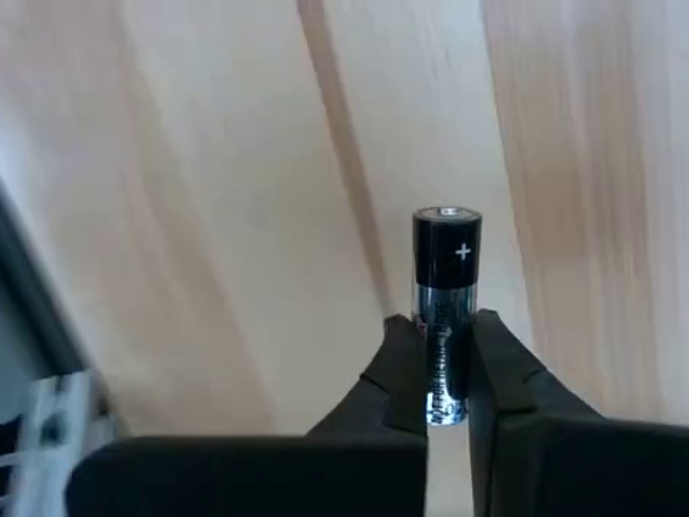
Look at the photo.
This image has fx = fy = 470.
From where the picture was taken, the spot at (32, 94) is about 129 mm away.
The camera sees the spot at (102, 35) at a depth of 122 mm.
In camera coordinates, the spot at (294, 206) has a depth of 131 mm.
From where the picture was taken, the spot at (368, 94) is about 120 mm away.
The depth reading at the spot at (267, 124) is 125 mm.
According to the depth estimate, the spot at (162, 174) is 132 mm from the camera.
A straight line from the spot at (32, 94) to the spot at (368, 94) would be 89 mm long.
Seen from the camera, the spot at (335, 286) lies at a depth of 138 mm.
